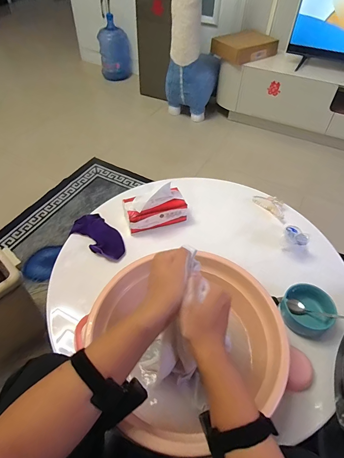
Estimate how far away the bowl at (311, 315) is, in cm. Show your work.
Edges: (284, 293), (330, 328)
True size ≈ 13.5 cm
Apparent size = √((330 − 284)² + (328 − 293)²) = 58 px
Focal length ≈ 290 px
Distance = focal length × true size ÷ apparent size = 290 × 13.5 ÷ 58 = 67.5 cm
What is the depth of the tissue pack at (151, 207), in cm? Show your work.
Edges: (125, 217), (184, 199)
True size ≈ 17.8 cm
Apparent size = √((184 − 125)² + (217 − 199)²) = 62 px
Distance = focal length × true size ÷ apparent size = 290 × 17.8 ÷ 62 = 83.3 cm
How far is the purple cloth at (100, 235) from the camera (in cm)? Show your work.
Edges: (77, 219), (123, 256)
True size ≈ 17.1 cm
Apparent size = √((123 − 77)² + (256 − 219)²) = 59 px
Distance = focal length × true size ÷ apparent size = 290 × 17.1 ÷ 59 = 84.1 cm
